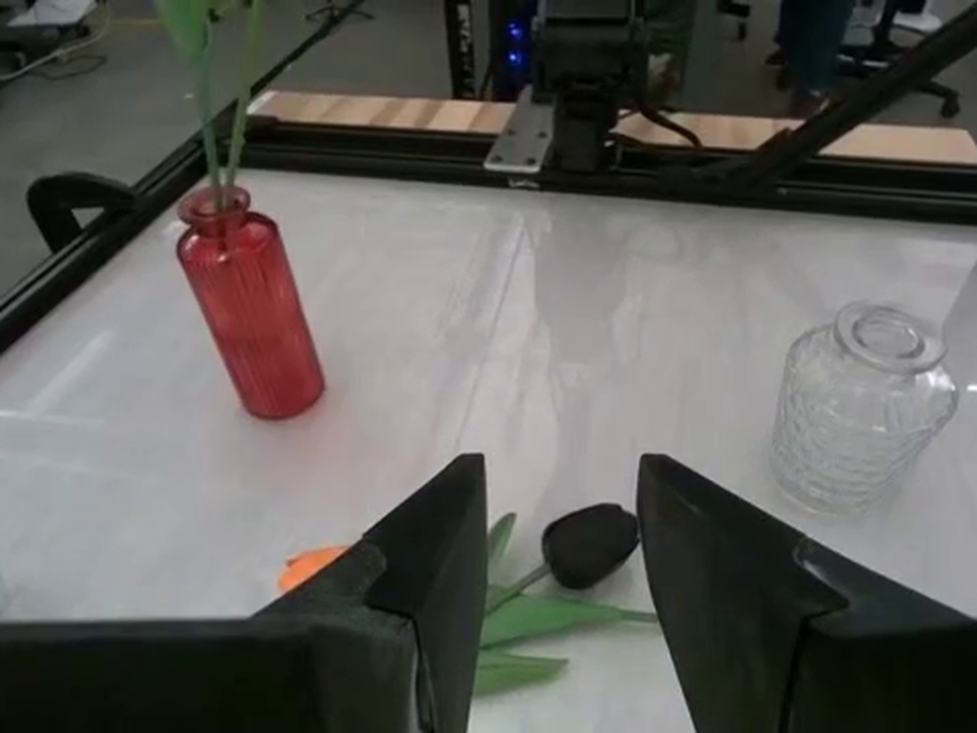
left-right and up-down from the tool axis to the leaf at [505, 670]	left: 0.9 cm; down: 15.5 cm
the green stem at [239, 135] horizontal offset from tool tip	left: 13.9 cm
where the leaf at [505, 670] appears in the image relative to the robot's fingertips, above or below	below
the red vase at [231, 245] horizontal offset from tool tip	left: 14.6 cm
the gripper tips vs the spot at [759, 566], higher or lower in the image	higher
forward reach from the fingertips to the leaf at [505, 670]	11.8 cm
